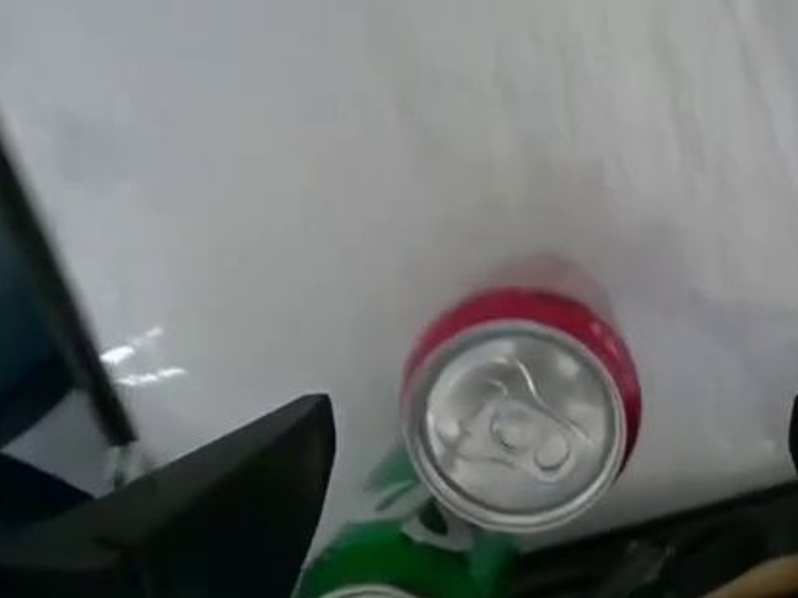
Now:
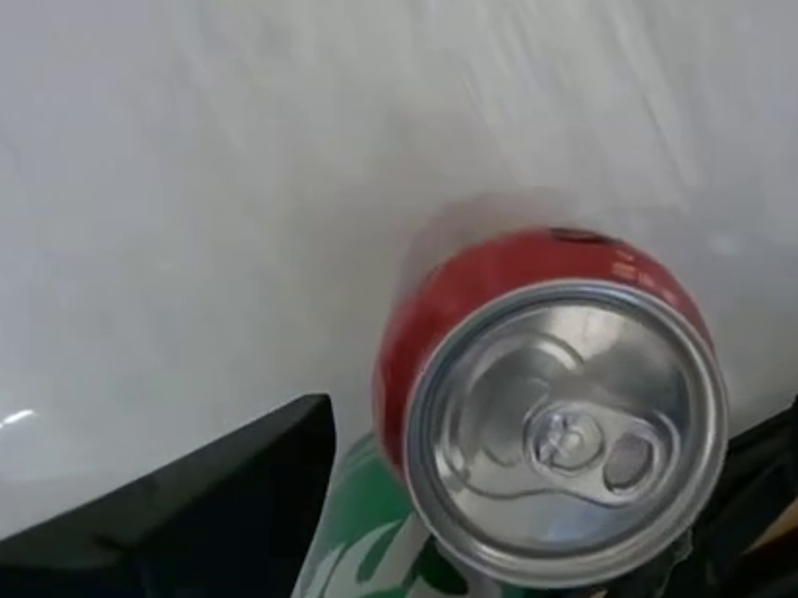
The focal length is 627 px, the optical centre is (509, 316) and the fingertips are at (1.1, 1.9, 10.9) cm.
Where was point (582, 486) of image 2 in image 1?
[520, 463]
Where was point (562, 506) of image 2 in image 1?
[508, 474]
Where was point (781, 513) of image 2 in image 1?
[750, 575]
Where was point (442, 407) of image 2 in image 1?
[440, 391]
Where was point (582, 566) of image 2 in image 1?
[514, 519]
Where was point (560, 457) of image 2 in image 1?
[506, 439]
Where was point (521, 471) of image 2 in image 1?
[480, 442]
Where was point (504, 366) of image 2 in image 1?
[482, 372]
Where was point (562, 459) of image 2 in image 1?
[507, 440]
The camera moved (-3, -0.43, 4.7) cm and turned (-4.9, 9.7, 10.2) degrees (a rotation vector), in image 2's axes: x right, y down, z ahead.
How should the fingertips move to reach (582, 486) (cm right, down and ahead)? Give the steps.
Same point in image 1: (520, 463)
Lens distortion: small
With the camera's turn undone = (520, 463) rotated by (4.9, -9.7, -10.2) degrees = (435, 414)
Parallax in x = 435 − 582 = -147 px
Pixels from centre = 435 − 509 = -74 px
Depth = (focal length × move right − pixels from centre × move ahead) / parallax = (627 × (-3) − (-74) × 4.7) / (-147) = (-1881 − (-347.8)) / (-147) = -1533.2 / (-147) = 10.4 cm
Right of the camera = (x − centre x) × depth / focal length = (582 − 509) × 10.4 / 627 = 1.2 cm
Down from the camera = (y − centre y) × depth / focal length = (486 − 316) × 10.4 / 627 = 2.8 cm
Offset = (right, down, depth) − fingertips = (1.2, 2.8, 10.4) − (1.1, 1.9, 10.9) = (0.1, 0.9, -0.5) cm
If I closed now, would that point be between the fingertips? yes
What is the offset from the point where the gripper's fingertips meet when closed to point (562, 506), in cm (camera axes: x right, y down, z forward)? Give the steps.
Same point in image 1: (508, 474)
Lens distortion: small
With the camera's turn undone = (508, 474) rotated by (4.9, -9.7, -10.2) degrees = (426, 427)
Parallax in x = 426 − 562 = -136 px
Pixels from centre = 426 − 509 = -83 px
Depth = (focal length × move right − pixels from centre × move ahead) / parallax = (627 × (-3) − (-83) × 4.7) / (-136) = (-1881 − (-390.1)) / (-136) = -1490.9 / (-136) = 11.0 cm
Right of the camera = (x − centre x) × depth / focal length = (562 − 509) × 11.0 / 627 = 0.9 cm
Down from the camera = (y − centre y) × depth / focal length = (506 − 316) × 11.0 / 627 = 3.3 cm
Offset = (right, down, depth) − fingertips = (0.9, 3.3, 11.0) − (1.1, 1.9, 10.9) = (-0.2, 1.4, 0.1) cm
If I closed now, would that point be between the fingertips? maybe
